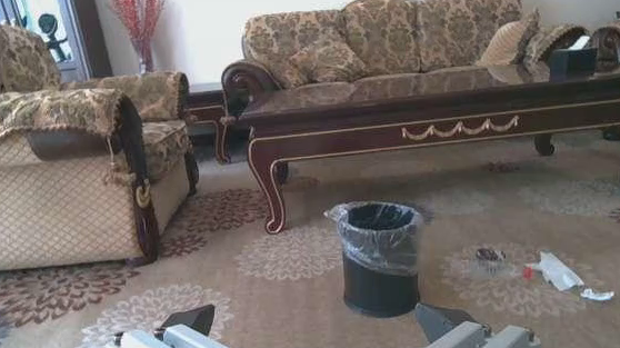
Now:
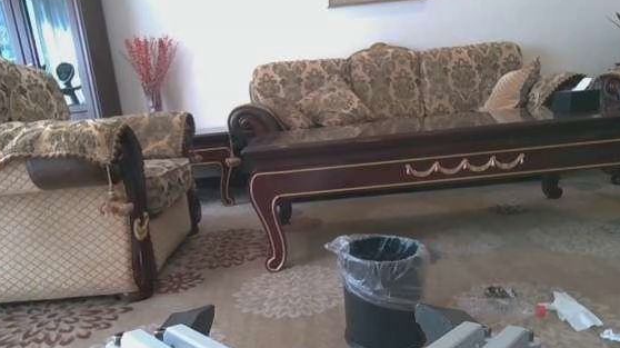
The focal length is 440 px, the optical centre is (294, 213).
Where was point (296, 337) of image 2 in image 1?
[297, 299]
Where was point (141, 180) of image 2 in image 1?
[140, 148]
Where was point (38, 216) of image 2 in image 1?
[41, 186]
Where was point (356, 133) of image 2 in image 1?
[351, 91]
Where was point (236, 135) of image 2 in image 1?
[229, 93]
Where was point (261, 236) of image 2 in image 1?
[259, 197]
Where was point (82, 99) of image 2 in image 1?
[69, 53]
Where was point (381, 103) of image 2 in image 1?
[377, 57]
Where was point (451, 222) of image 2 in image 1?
[445, 181]
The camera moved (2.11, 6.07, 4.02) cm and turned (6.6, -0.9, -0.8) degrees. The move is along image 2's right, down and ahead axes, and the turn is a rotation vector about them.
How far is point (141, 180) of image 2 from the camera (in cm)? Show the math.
In image 1: (140, 148)
Lens distortion: small
Corrected for the turn = (140, 148) rotated by (-6.6, 0.9, 0.8) degrees = (150, 197)
Parallax in y = 197 − 180 = 17 px
Pixels from centre = 197 − 213 = -16 px
Depth = (focal length × move down − pixels from centre × move ahead) / parallax = (440 × 6.07 − (-16) × 4.02) / 17 = (2670.8 − (-64.32)) / 17 = 2735.12 / 17 = 160.9 cm
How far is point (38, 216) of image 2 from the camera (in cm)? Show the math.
In image 1: (41, 186)
Lens distortion: small
Corrected for the turn = (41, 186) rotated by (-6.6, 0.9, 0.8) degrees = (50, 233)
Parallax in y = 233 − 216 = 17 px
Pixels from centre = 233 − 213 = 20 px
Depth = (focal length × move down − pixels from centre × move ahead) / parallax = (440 × 6.07 − 20 × 4.02) / 17 = (2670.8 − 80.4) / 17 = 2590.4 / 17 = 152.4 cm
